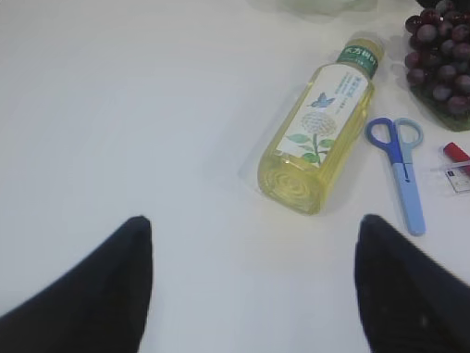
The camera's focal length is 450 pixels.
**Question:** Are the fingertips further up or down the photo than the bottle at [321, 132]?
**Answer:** down

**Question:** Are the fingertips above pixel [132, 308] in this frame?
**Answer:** yes

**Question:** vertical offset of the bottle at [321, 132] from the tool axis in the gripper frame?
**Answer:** 0.06 m down

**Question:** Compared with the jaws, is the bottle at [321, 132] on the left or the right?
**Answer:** right

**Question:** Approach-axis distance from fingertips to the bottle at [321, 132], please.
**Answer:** approximately 0.24 m

